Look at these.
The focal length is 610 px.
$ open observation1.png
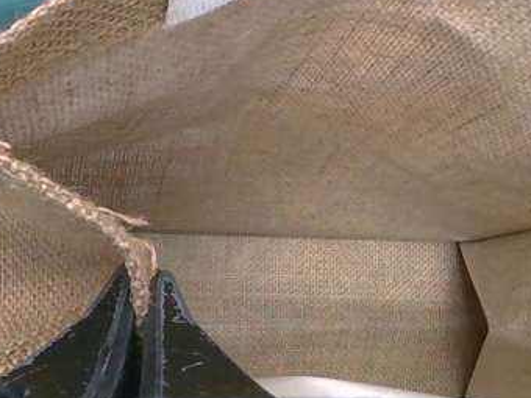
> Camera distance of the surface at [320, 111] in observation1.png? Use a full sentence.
As far as I can tell, the surface at [320, 111] in observation1.png is 22.9 cm from the camera.
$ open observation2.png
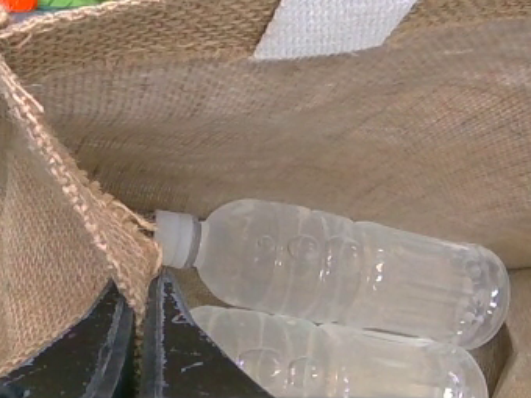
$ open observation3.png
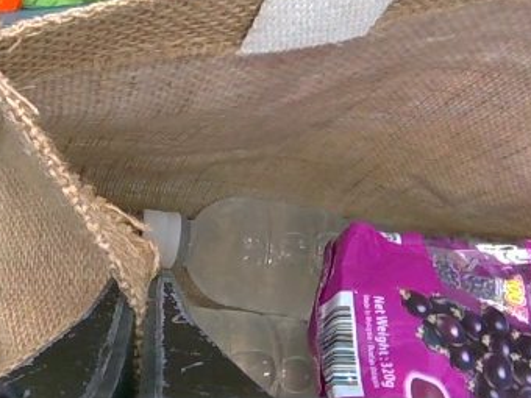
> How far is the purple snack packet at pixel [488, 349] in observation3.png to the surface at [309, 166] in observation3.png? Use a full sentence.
The 3D distance between the purple snack packet at pixel [488, 349] in observation3.png and the surface at [309, 166] in observation3.png comes to 11.1 cm.
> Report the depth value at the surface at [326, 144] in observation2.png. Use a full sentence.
Seen from the camera, the surface at [326, 144] in observation2.png lies at a depth of 26.1 cm.
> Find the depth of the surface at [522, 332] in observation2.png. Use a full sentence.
The z-distance from the camera to the surface at [522, 332] in observation2.png is 37.5 cm.
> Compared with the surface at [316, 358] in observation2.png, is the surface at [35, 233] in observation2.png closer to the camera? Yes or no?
yes
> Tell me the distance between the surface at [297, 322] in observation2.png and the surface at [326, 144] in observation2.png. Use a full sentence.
Between the surface at [297, 322] in observation2.png and the surface at [326, 144] in observation2.png, the distance is 12.7 cm.
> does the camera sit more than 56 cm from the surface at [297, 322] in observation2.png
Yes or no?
no
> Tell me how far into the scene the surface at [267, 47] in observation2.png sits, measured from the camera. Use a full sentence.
From the lens, the surface at [267, 47] in observation2.png is about 15.2 cm away.
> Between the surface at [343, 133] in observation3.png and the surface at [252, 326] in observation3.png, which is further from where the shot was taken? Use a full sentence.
Of the surface at [252, 326] in observation3.png and the surface at [343, 133] in observation3.png, the one sitting further away is the surface at [252, 326] in observation3.png.
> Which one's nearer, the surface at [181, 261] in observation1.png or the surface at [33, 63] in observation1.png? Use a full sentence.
In the depth comparison of the surface at [181, 261] in observation1.png and the surface at [33, 63] in observation1.png, the closer one is the surface at [33, 63] in observation1.png.
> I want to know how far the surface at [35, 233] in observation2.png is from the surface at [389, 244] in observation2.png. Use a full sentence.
The direct distance between the surface at [35, 233] in observation2.png and the surface at [389, 244] in observation2.png works out to 24.7 cm.
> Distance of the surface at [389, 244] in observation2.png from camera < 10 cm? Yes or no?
no
